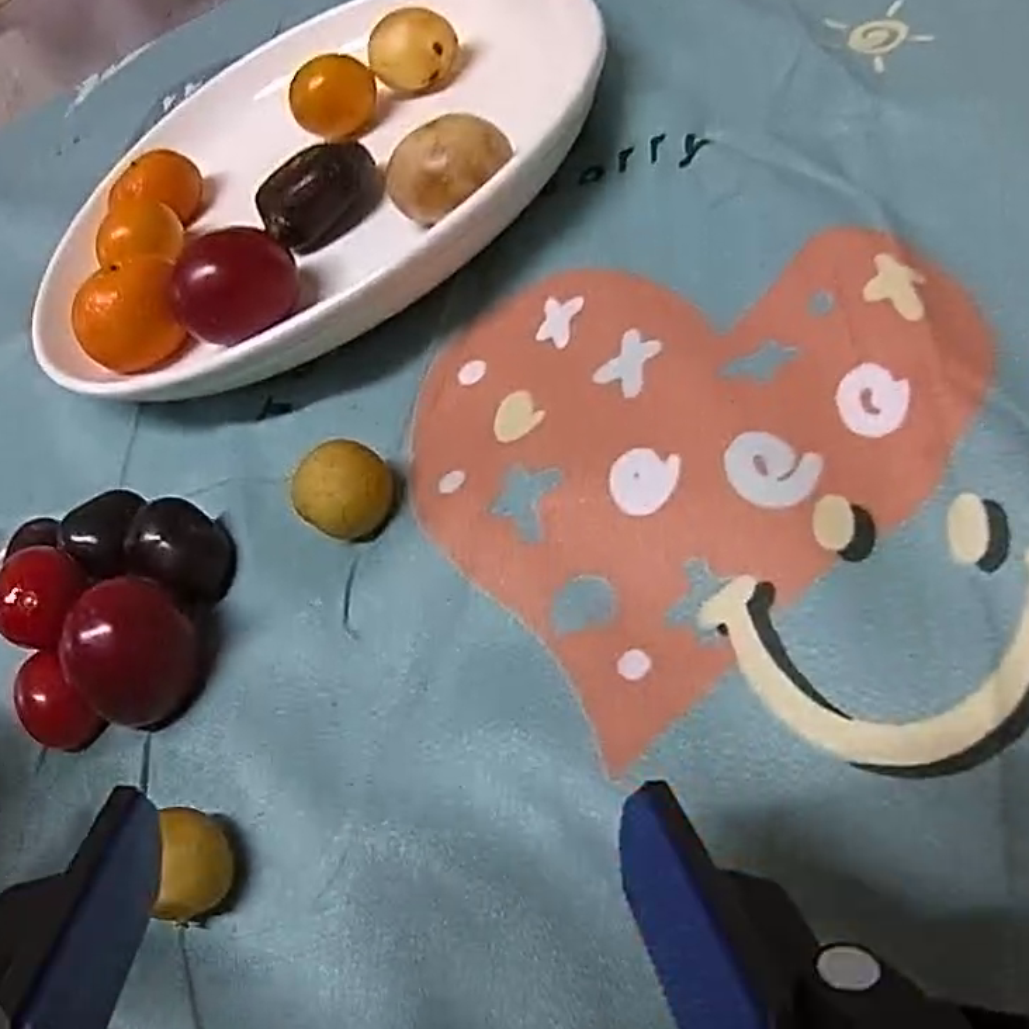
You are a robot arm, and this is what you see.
**width of the pale round fruit @ <340, 489>?
[A] 27 mm [B] 16 mm**
A

**The white oval dish @ <529, 26> to the pale round fruit @ <340, 489>, how far?
[A] 117 mm [B] 221 mm [C] 33 mm [D] 62 mm**
B

**Tell me which of the white oval dish @ <529, 26> and the pale round fruit @ <340, 489> sits nearer to the lens.
[A] the pale round fruit [B] the white oval dish**
A

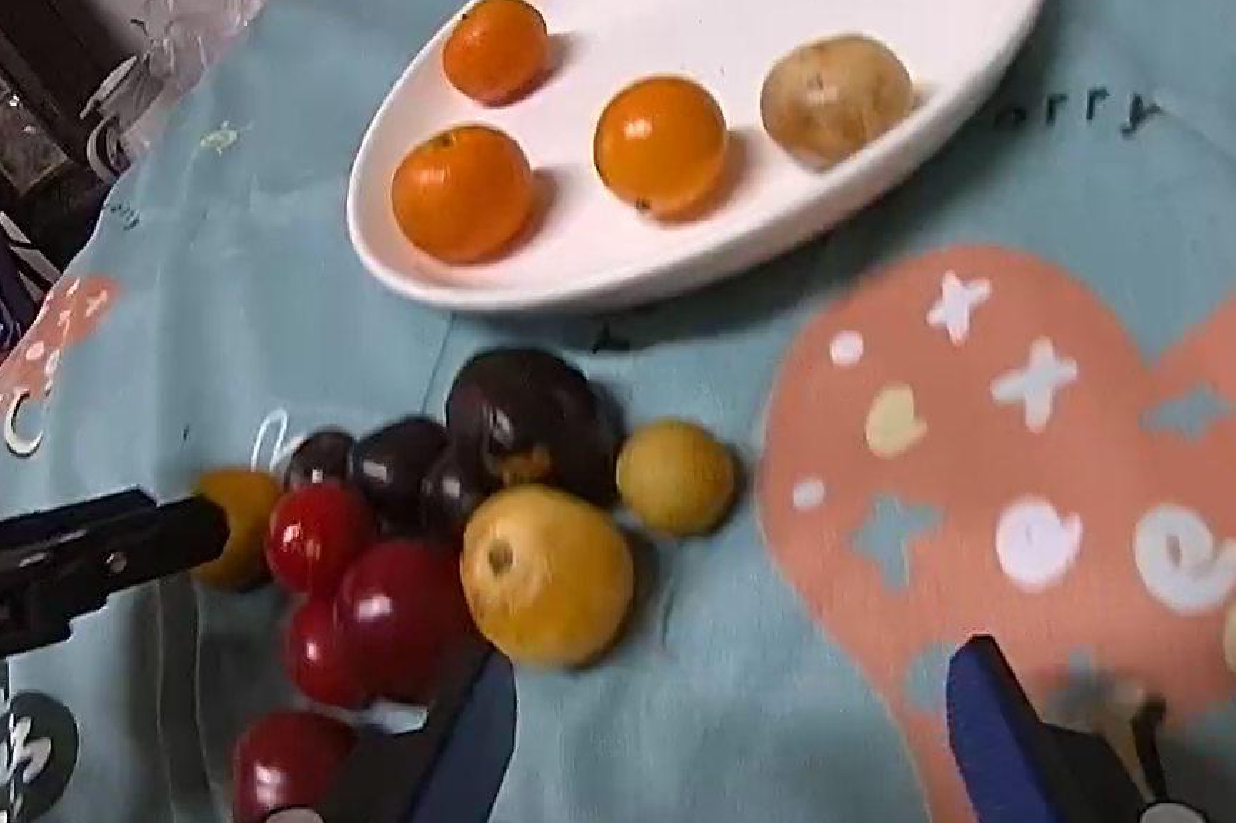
**width of the larger yellow fruit @ <546, 560>?
[A] 37 mm [B] 21 mm [C] 6 mm [D] 12 mm**
A

**The pale round fruit @ <673, 476> to the larger yellow fruit @ <546, 560>, how far?
[A] 33 mm [B] 68 mm [C] 139 mm [D] 16 mm**
A

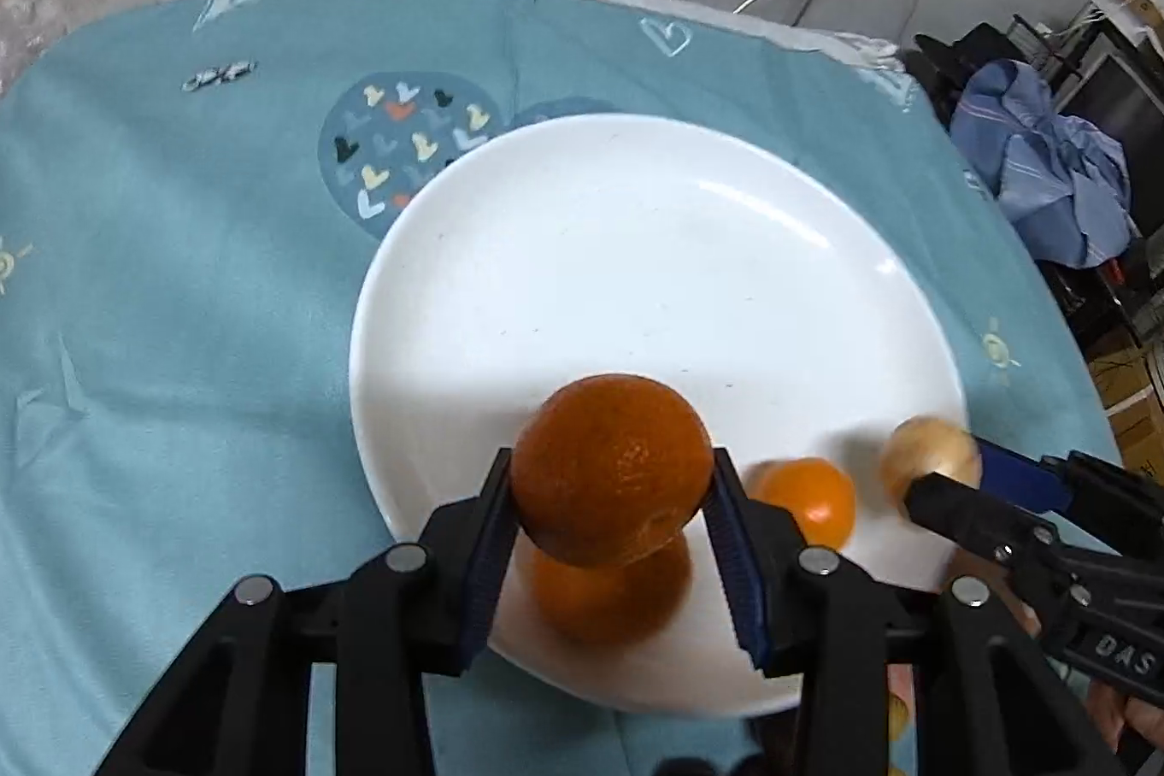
**width of the round rough-skinned orange @ <612, 464>?
[A] 36 mm [B] 24 mm [C] 16 mm**
A

**The white oval plate @ <669, 252> to the round rough-skinned orange @ <612, 464>, how far?
[A] 73 mm [B] 160 mm**
B

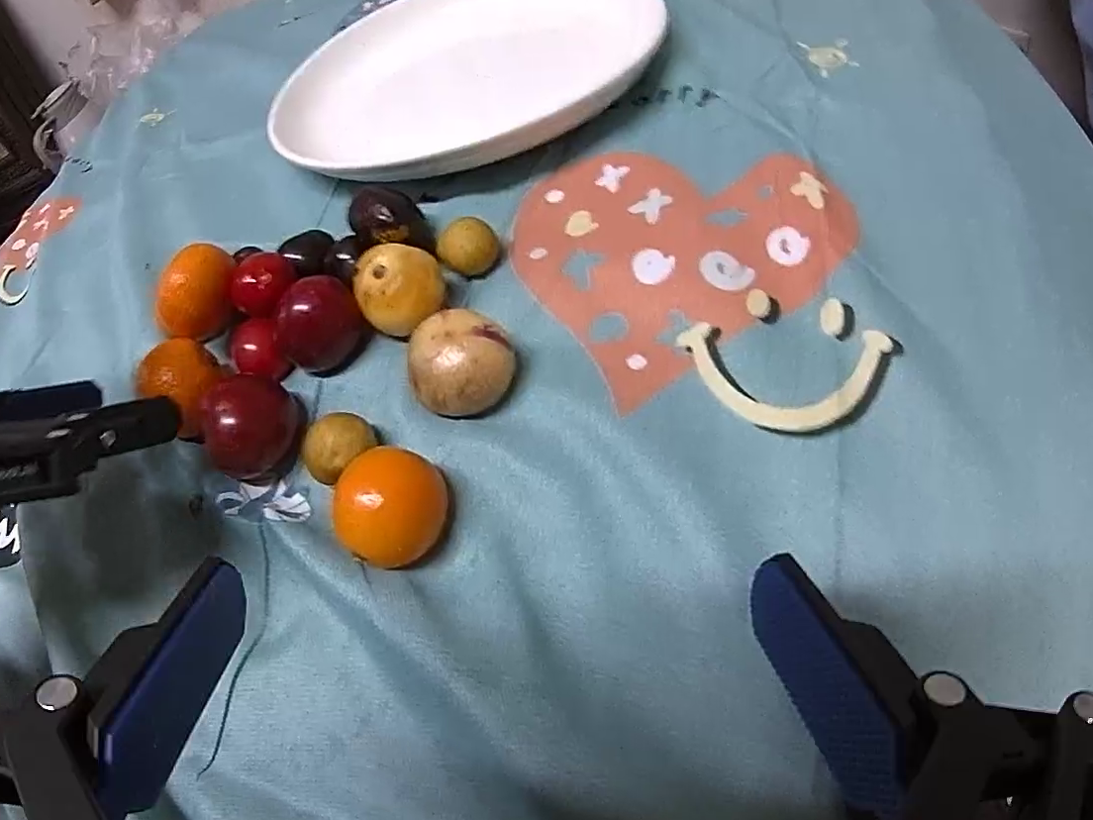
**width of the smaller orange @ <391, 495>?
[A] 37 mm [B] 57 mm**
A

**The white oval plate @ <468, 70> to the smaller orange @ <391, 495>, how far?
[A] 295 mm [B] 141 mm**
A

